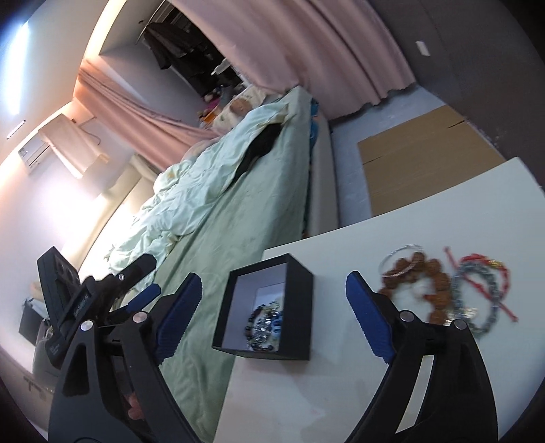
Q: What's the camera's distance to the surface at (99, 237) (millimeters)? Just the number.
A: 1585
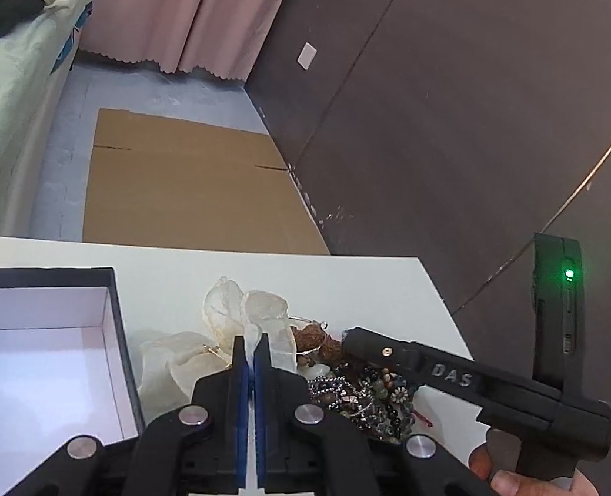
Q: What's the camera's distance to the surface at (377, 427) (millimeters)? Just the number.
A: 223
